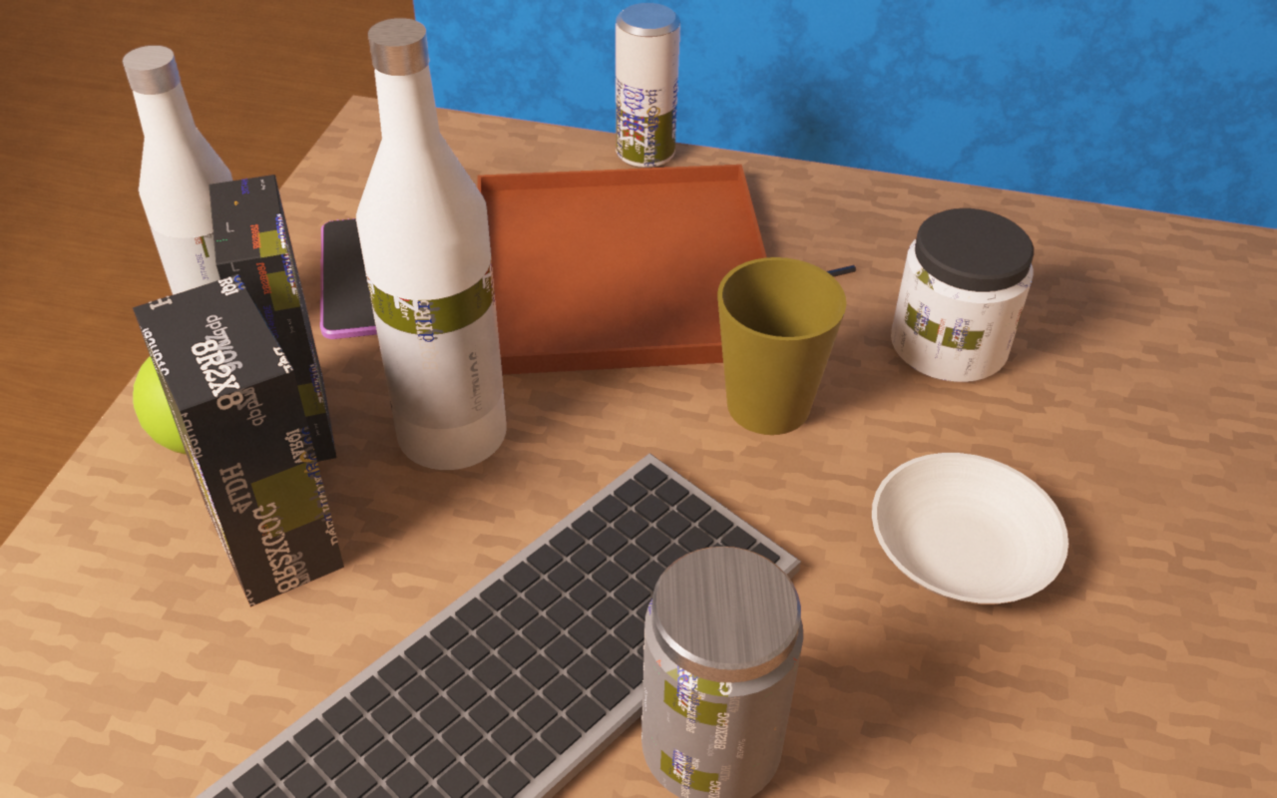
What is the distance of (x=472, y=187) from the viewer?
0.709m

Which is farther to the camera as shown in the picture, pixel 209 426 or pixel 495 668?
pixel 495 668

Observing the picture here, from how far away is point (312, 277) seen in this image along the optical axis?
0.965 meters

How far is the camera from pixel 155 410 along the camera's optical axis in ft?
2.564

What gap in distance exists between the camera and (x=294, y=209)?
3.375 feet

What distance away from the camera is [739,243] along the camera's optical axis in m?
0.998

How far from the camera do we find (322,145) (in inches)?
43.25

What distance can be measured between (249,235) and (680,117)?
689 mm

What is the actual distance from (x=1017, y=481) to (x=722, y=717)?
0.307m

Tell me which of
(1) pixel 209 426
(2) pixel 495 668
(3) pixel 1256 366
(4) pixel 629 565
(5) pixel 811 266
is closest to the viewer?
(1) pixel 209 426

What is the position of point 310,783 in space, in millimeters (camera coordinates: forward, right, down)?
(642, -173, 203)

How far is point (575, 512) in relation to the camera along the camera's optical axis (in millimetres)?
780

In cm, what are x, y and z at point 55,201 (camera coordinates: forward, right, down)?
(250.4, -120.1, -40.6)

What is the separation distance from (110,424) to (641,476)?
376 millimetres

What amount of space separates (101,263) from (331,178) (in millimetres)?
1516

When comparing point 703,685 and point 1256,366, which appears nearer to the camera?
point 703,685

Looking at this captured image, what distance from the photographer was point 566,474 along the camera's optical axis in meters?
0.821
